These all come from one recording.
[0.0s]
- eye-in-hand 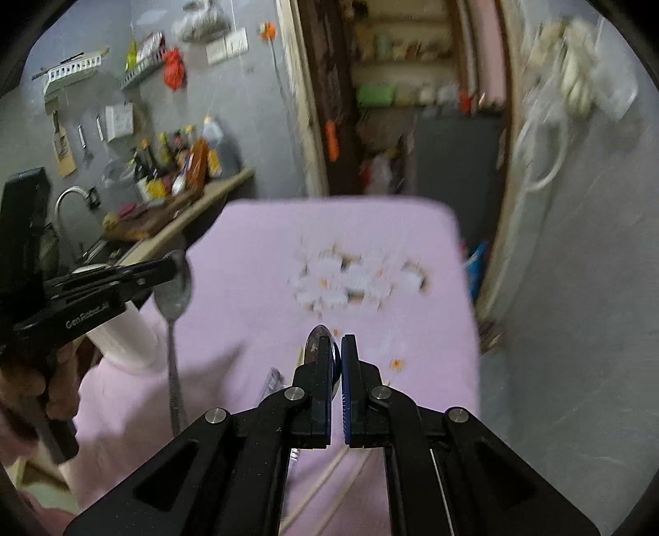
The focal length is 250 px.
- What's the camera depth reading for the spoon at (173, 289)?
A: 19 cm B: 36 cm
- A
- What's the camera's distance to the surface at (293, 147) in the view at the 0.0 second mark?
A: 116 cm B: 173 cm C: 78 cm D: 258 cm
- C
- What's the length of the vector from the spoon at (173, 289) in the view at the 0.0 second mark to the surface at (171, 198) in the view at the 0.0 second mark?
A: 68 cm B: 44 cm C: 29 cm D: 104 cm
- A
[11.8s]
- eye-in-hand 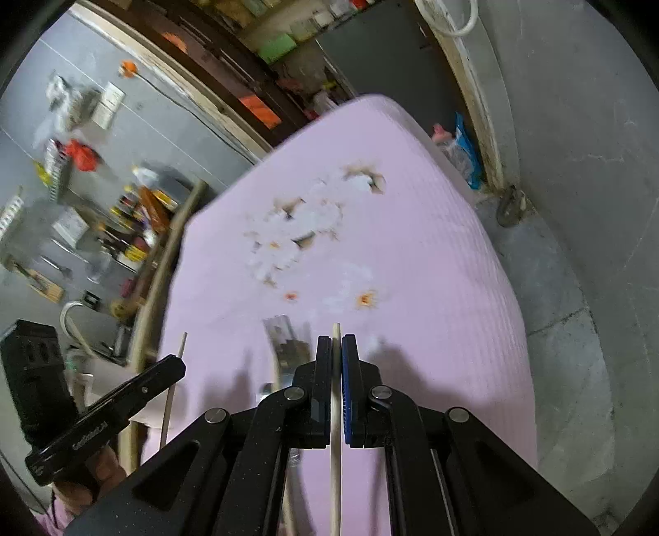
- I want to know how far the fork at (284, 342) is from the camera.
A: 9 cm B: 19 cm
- B
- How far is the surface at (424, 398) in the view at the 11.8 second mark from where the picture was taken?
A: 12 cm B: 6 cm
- A
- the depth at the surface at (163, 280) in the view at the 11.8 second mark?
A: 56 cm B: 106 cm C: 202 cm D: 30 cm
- A
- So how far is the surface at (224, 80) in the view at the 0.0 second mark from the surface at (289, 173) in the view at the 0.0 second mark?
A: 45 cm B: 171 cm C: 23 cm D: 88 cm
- A
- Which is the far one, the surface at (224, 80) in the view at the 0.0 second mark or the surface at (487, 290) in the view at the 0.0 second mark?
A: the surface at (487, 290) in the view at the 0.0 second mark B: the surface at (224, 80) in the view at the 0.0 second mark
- A
